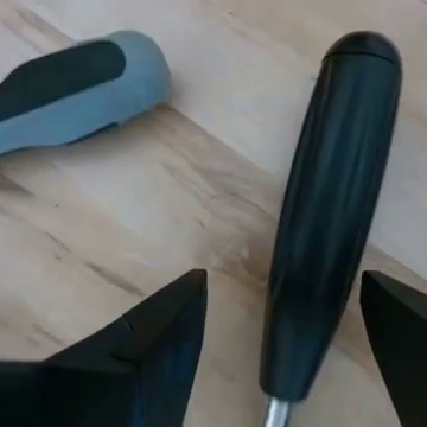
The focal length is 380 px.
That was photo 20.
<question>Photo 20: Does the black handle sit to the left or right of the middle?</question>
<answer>right</answer>
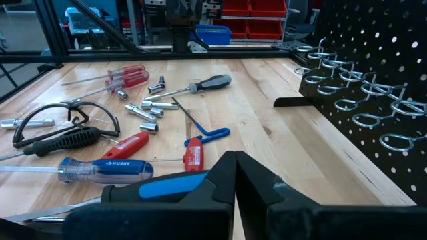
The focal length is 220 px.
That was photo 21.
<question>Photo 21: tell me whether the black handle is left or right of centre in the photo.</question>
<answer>left</answer>
